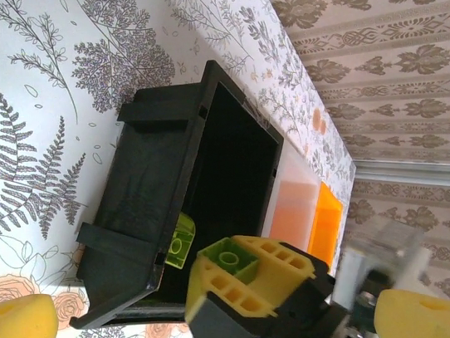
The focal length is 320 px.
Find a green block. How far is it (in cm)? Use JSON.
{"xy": [232, 257], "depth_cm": 22.8}
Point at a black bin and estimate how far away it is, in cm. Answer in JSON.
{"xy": [207, 156], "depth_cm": 31.8}
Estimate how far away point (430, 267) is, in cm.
73.4
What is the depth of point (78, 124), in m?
0.216
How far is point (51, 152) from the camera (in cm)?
20.3
